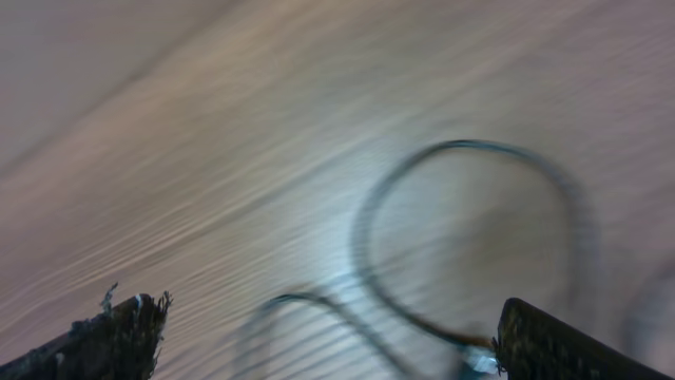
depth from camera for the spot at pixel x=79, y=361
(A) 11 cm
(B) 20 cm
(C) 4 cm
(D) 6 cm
D
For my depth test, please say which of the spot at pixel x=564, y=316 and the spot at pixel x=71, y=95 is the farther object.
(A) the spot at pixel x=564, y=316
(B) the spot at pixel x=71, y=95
B
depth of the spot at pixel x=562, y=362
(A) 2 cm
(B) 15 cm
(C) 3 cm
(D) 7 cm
D
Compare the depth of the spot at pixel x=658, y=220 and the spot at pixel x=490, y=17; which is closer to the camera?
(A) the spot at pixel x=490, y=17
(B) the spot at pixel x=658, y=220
B
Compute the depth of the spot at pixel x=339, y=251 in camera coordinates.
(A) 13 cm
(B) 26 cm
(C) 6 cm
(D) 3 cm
B
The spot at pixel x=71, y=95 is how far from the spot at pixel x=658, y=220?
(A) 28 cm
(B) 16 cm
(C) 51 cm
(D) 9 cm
C
